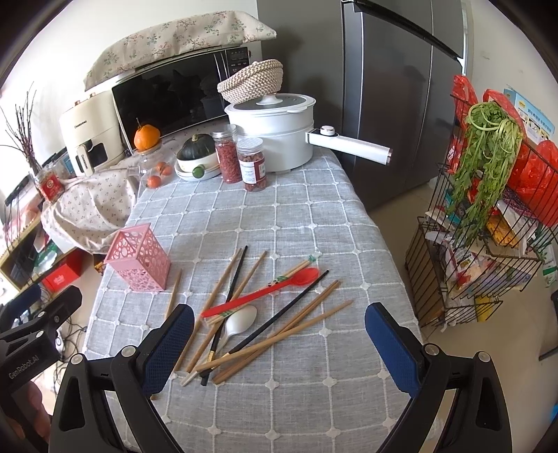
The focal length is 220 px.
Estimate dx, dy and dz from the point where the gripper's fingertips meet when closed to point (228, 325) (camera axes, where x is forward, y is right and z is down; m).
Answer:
(0.146, -0.072, 0.074)

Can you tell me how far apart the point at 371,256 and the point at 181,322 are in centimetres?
32.8

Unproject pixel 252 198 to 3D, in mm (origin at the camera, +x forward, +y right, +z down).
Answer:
(478, -63, -105)

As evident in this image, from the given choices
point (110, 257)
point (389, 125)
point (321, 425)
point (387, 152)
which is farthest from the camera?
point (389, 125)

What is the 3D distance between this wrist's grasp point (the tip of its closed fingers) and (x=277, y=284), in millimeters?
188

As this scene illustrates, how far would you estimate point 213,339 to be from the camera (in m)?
0.266

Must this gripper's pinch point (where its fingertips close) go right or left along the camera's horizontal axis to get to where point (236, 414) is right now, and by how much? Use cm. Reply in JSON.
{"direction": "left", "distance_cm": 5.5}

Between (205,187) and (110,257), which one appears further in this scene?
(205,187)

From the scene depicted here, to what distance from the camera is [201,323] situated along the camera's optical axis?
29.1 centimetres

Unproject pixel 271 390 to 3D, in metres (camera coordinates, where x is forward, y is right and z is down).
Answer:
(0.220, -0.011, 0.179)

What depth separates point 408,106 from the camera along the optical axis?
0.534m

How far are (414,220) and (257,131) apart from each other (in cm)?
76.9

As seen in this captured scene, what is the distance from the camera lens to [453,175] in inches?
13.82

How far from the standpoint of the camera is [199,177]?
0.481 meters

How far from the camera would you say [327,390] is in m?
0.214

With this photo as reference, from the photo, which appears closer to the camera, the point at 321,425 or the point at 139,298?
the point at 321,425

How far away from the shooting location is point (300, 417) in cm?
19.5

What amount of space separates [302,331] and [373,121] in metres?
0.596

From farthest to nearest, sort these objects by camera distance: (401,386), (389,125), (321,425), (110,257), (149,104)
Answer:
1. (389,125)
2. (149,104)
3. (110,257)
4. (321,425)
5. (401,386)

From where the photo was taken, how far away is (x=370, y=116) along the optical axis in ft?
1.641

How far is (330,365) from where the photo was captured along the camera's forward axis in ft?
0.779

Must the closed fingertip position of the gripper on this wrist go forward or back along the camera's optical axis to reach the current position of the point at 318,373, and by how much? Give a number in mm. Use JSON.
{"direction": "forward", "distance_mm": 103}

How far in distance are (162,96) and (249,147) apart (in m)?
0.386

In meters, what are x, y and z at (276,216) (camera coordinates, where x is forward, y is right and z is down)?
(0.433, -0.009, -0.057)

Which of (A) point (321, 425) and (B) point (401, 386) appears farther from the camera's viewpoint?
(A) point (321, 425)

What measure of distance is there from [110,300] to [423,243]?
2.522 feet

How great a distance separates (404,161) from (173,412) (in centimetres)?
101.8
